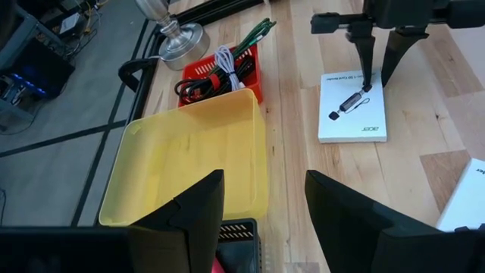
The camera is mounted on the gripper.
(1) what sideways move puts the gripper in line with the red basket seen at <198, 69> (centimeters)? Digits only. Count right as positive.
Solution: -10.3
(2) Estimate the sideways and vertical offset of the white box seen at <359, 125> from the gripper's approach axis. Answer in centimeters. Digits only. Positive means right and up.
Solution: [14.2, -3.8]
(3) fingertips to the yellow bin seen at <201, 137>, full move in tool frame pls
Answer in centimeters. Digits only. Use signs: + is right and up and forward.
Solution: [-9.0, -9.6, 32.8]
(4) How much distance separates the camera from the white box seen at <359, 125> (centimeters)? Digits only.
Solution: 32.3
